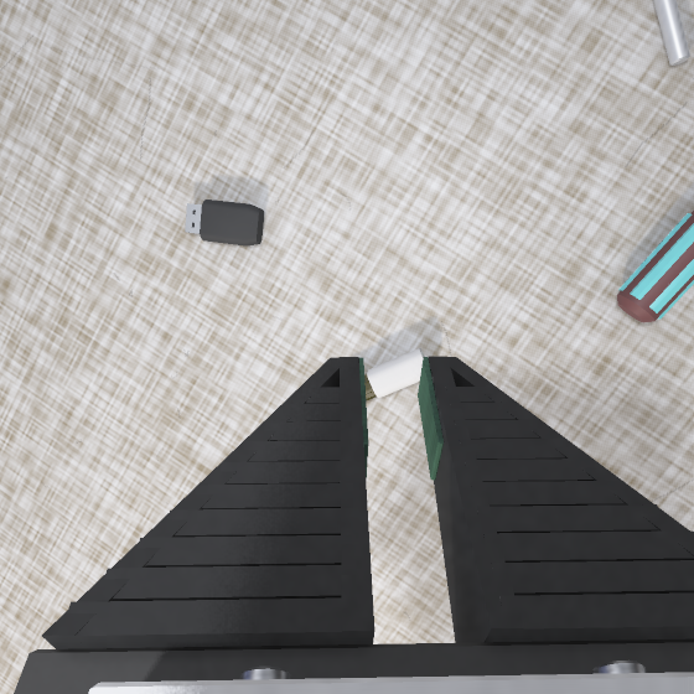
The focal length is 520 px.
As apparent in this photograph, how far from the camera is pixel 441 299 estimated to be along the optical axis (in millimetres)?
249

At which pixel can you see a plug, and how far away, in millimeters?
[394,374], 245 millimeters

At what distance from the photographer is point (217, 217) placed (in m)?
0.25

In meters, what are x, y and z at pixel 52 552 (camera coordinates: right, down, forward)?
(-0.173, 0.121, 0.308)

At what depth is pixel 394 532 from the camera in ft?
0.88

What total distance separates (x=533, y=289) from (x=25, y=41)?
28.5cm

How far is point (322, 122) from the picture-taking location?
24.8 cm

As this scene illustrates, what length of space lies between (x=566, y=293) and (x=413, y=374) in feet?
0.26

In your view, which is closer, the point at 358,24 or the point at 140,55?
the point at 358,24

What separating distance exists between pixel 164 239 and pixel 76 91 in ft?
0.29

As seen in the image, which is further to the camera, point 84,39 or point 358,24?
point 84,39

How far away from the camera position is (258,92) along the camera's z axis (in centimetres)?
25.2

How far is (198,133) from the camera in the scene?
26.0cm

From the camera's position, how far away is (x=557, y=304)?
0.24 metres

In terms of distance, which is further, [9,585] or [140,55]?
[9,585]

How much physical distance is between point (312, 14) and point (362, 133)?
0.06 meters

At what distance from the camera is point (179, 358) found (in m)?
0.28

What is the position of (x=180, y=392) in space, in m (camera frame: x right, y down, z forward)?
(-0.089, 0.024, 0.280)
